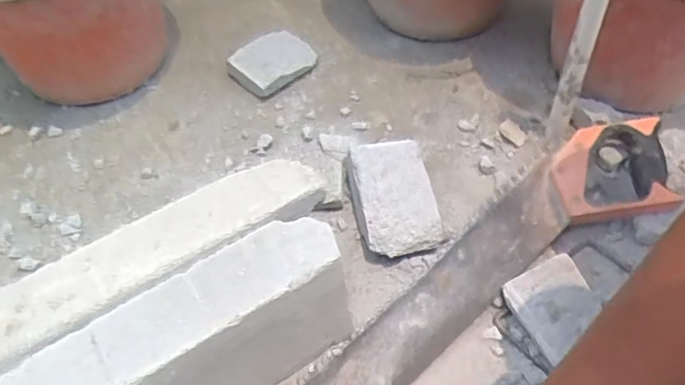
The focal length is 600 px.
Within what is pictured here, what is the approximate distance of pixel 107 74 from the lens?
0.752m

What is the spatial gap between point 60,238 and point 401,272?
36.4cm

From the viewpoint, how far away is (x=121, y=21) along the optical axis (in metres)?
0.683

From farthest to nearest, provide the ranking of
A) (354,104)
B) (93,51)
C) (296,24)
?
1. (296,24)
2. (354,104)
3. (93,51)

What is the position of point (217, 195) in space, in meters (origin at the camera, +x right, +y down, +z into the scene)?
(-0.113, 0.003, 0.546)

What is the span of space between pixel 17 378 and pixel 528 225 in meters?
0.473

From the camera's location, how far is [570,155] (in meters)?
0.660

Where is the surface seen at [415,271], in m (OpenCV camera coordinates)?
(0.075, 0.081, 0.619)

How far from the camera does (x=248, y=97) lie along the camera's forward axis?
78.4cm

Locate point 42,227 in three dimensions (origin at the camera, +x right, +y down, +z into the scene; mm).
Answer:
(-325, 38, 654)

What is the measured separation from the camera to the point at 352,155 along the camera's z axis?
65.3 cm

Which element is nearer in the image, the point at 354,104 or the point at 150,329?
the point at 150,329

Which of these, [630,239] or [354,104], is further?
[354,104]

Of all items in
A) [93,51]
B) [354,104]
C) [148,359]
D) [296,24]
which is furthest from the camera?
[296,24]

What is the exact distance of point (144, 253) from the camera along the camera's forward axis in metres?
0.505

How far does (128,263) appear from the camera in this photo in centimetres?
50.1

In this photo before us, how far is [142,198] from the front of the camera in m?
0.684

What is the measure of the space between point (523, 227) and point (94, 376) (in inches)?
16.40

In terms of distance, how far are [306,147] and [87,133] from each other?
0.913 ft

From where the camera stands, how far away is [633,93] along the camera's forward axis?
0.718 metres

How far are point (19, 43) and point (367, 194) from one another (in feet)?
1.369

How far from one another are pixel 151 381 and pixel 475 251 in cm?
33.3

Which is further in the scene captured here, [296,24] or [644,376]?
[296,24]
